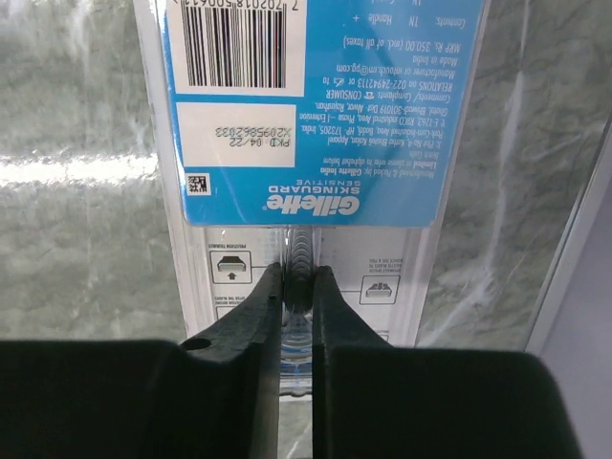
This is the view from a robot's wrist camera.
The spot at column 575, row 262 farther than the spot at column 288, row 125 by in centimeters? 7.0 centimeters.
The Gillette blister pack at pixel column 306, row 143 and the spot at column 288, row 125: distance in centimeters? 0.7 centimeters.
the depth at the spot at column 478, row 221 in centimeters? 15.5 centimeters.
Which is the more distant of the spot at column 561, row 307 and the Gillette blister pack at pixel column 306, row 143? The spot at column 561, row 307.
